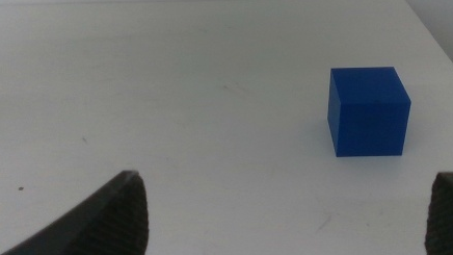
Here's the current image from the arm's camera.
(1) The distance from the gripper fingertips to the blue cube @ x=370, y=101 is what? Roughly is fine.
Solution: It's 23 centimeters.
